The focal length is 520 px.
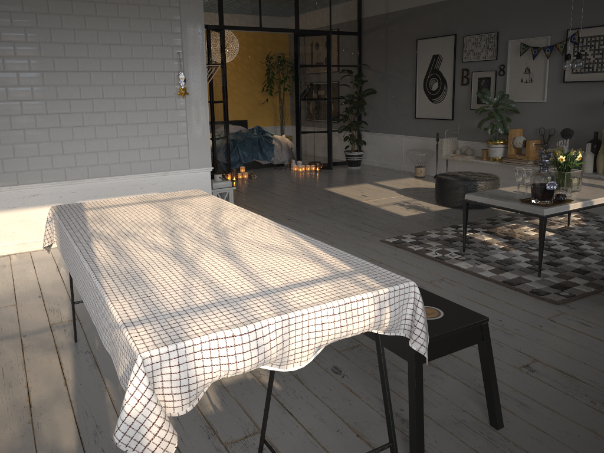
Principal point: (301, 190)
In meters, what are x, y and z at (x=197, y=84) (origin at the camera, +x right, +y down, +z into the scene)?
(-1.03, -1.06, 5.18)

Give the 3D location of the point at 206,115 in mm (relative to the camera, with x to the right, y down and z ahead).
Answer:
(-968, -757, 5269)

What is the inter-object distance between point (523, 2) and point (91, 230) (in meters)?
6.26

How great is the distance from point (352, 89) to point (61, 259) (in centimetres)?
640

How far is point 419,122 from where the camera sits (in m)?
8.41

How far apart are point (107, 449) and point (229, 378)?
0.63 meters

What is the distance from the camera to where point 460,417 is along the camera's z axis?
2168 millimetres

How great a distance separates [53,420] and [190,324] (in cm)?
136

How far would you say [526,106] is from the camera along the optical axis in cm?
670

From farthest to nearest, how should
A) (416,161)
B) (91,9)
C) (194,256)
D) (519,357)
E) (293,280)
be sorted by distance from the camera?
1. (416,161)
2. (91,9)
3. (519,357)
4. (194,256)
5. (293,280)

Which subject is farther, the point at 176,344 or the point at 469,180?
the point at 469,180

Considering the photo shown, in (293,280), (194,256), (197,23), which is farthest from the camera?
(197,23)

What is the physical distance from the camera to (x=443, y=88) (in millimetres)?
7862

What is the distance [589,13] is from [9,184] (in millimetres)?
6229

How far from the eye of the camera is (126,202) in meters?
2.77

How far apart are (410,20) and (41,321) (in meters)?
7.07

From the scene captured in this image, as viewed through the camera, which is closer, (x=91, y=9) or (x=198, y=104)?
(x=91, y=9)

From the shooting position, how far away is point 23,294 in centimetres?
361

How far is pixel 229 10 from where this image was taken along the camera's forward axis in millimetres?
8120

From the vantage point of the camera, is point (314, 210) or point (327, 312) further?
point (314, 210)

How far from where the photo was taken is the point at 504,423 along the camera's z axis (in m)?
2.12

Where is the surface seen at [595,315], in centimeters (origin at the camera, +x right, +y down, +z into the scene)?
(175, 74, 311)

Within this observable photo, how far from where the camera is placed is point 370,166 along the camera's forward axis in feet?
30.8
